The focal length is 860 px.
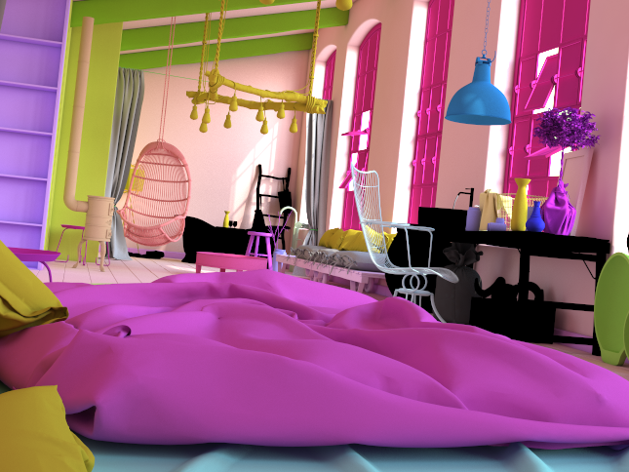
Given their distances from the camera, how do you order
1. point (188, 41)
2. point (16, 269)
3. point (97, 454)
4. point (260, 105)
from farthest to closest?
point (188, 41) > point (260, 105) > point (16, 269) > point (97, 454)

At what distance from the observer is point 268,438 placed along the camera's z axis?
159 centimetres

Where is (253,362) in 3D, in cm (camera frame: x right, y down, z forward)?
(-12, 24, 164)

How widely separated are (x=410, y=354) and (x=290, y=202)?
12798 millimetres

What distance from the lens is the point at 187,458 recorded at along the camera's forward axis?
1.57 meters

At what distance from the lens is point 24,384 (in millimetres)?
1782

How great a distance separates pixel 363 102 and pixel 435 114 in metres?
2.74

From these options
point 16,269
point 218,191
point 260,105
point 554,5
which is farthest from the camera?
point 218,191

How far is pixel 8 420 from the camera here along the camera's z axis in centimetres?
119

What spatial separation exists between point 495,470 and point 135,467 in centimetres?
71

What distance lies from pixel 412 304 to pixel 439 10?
841 cm

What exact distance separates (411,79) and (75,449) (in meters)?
9.59

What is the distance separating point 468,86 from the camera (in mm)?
6893

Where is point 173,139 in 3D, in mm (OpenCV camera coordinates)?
(-2384, -1620, 14457)

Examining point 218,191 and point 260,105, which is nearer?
point 260,105

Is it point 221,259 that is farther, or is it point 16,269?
point 221,259

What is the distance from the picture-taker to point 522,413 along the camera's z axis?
1.91 m

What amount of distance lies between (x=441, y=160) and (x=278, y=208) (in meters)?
6.15

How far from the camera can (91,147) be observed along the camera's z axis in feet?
35.9

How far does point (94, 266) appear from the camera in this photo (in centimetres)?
1022

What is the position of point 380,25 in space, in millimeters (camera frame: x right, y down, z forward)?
(932, -2955, 12093)

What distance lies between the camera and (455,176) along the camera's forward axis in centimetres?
879

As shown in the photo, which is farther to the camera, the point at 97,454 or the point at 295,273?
the point at 295,273
